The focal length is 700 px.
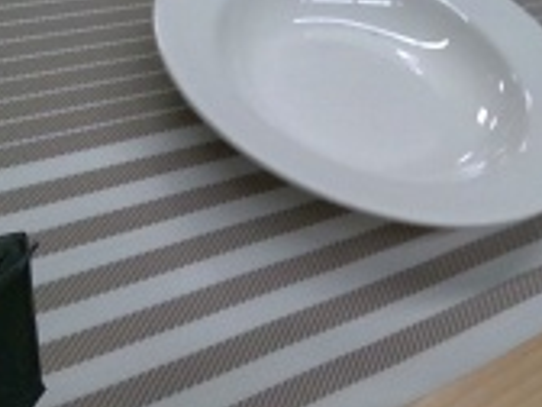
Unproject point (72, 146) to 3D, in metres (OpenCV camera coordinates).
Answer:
(-0.083, -0.023, 0.292)

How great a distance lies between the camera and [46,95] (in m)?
0.308

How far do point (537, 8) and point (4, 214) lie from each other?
0.369 meters

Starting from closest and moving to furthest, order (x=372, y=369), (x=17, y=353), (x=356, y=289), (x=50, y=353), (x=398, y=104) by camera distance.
(x=17, y=353), (x=50, y=353), (x=372, y=369), (x=356, y=289), (x=398, y=104)

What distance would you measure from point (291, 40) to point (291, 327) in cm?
16.5

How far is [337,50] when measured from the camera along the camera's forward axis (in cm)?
36.9

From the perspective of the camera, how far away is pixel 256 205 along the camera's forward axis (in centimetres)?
29.5

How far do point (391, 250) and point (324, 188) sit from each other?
0.056 m

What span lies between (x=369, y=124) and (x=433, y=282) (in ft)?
0.298

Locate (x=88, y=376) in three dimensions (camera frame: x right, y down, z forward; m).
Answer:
(-0.060, 0.057, 0.228)

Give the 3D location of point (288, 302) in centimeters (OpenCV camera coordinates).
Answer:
(0.7, 3.8, 26.7)

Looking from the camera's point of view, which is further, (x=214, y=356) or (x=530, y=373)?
(x=530, y=373)

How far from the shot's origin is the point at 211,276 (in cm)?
26.6

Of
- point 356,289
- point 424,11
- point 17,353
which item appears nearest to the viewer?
point 17,353

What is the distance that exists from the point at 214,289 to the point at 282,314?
0.027 metres

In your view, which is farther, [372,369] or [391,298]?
[391,298]

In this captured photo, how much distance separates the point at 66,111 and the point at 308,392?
0.523ft

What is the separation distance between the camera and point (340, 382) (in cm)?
24.9

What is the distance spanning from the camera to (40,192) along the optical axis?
0.895ft

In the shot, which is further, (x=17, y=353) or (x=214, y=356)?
(x=214, y=356)

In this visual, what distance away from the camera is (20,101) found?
0.302 meters

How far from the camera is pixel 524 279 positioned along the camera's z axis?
0.305 metres

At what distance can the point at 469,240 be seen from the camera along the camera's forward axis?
312 mm
